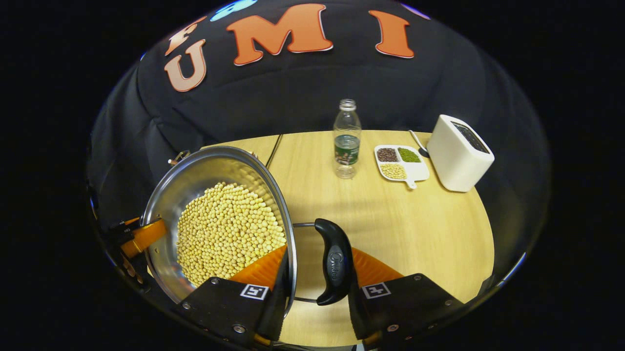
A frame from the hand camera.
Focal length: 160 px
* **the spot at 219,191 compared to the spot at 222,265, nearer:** the spot at 222,265
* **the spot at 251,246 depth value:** 16.2 cm
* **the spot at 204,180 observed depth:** 20.7 cm
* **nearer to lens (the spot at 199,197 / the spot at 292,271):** the spot at 292,271
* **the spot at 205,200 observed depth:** 20.6 cm
